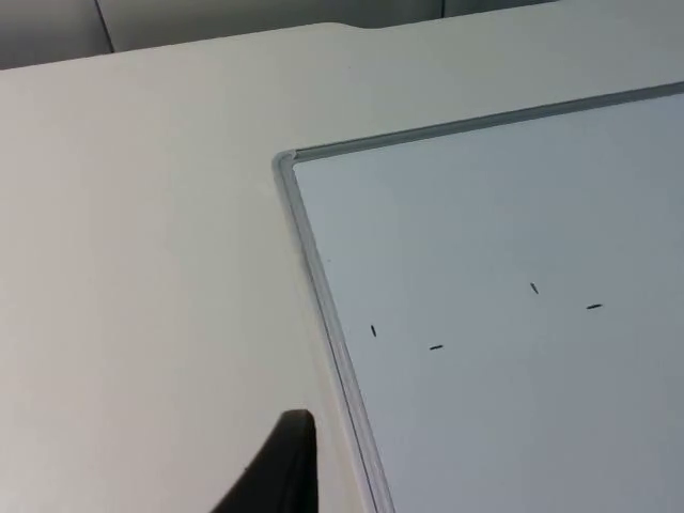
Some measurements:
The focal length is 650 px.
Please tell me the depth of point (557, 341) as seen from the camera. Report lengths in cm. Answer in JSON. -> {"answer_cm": 45}
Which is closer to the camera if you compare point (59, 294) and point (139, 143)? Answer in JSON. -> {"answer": "point (59, 294)"}
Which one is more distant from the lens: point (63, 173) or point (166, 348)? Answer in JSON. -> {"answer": "point (63, 173)"}
